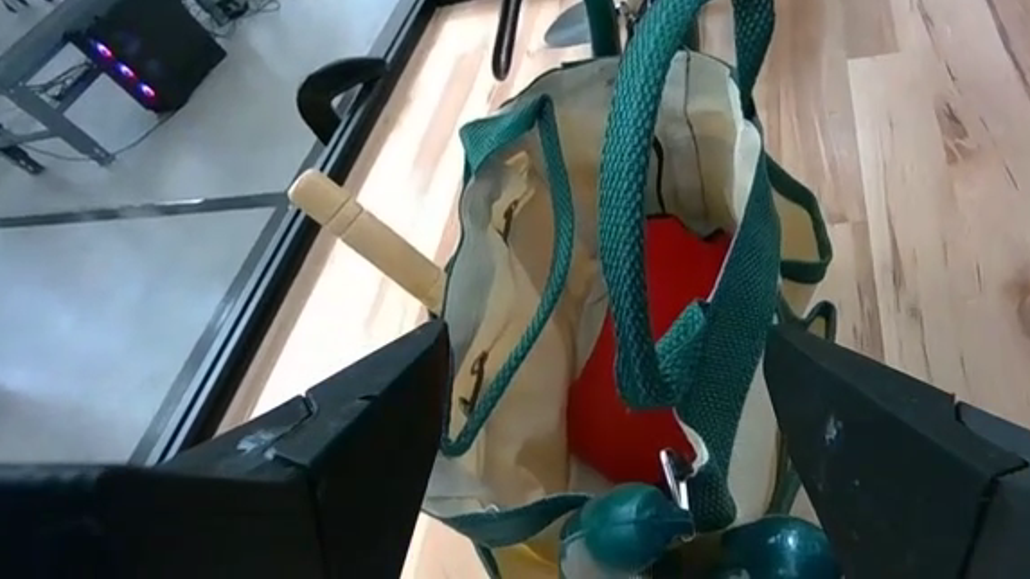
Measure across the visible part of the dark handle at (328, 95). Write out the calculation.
Physical size ≈ 9.1 cm
Endpoints: (306, 123), (360, 57)
Size in the image = √((360 − 306)² + (123 − 57)²) = 85 px
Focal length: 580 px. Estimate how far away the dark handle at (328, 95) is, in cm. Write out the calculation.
Distance = focal length × physical size / size in the image = 580 × 9.1 / 85 = 62.1 cm
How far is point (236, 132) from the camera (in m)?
2.69
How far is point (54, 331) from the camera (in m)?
2.16
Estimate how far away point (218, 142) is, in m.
2.69
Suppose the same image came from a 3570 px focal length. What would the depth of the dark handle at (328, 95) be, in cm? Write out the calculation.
Distance = focal length × physical size / size in the image = 3570 × 9.1 / 85 = 382.2 cm
